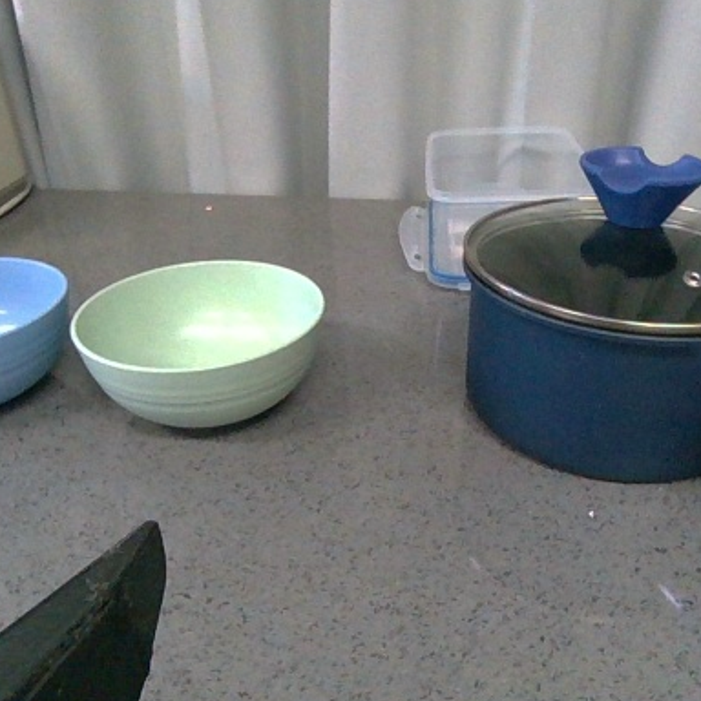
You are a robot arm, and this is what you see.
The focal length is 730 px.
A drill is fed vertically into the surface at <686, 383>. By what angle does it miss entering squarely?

87 degrees

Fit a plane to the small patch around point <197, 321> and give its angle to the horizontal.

56 degrees

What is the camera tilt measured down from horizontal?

28 degrees

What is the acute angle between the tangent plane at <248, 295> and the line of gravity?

19 degrees

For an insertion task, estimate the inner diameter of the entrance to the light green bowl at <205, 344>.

125 millimeters

